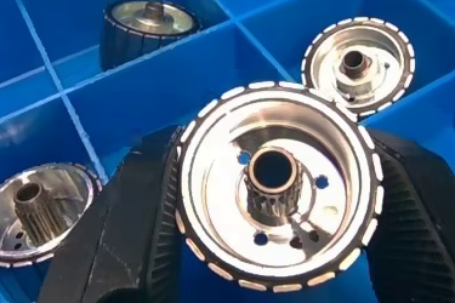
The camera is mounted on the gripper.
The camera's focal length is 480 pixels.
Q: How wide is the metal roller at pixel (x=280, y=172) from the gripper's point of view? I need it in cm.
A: That'd be about 3.4 centimeters.
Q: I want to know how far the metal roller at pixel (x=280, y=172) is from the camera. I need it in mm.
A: Its depth is about 84 millimeters.
